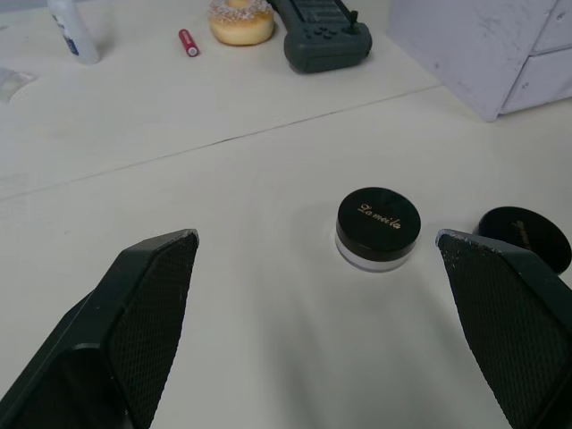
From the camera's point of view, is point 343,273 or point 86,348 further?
point 343,273

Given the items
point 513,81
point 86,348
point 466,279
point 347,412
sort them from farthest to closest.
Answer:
point 513,81
point 347,412
point 466,279
point 86,348

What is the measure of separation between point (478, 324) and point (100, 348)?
0.257 ft

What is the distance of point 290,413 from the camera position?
7.16 inches

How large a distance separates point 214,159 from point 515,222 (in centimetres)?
23.7

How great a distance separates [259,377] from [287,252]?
85mm

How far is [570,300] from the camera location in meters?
0.062

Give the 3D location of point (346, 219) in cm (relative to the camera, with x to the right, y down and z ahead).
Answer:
(3.8, 0.4, 22.7)

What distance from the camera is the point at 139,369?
0.064 meters

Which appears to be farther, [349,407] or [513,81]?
[513,81]

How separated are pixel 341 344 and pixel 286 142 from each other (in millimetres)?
193

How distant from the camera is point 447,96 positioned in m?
0.370

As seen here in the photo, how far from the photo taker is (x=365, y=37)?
1.216 feet

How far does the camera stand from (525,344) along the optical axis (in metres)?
0.065

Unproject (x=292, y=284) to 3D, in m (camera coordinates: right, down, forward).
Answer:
(0.004, 0.047, 0.232)

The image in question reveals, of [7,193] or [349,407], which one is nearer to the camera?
[349,407]

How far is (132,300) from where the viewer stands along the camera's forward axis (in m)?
0.062

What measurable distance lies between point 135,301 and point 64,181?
0.957ft

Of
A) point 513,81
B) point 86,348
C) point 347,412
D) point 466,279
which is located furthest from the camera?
point 513,81

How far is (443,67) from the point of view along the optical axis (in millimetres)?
356

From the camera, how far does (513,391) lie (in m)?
0.068

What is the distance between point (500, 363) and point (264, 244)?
0.629 ft

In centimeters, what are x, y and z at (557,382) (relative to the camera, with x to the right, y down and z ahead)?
(4.5, 2.9, 5.8)
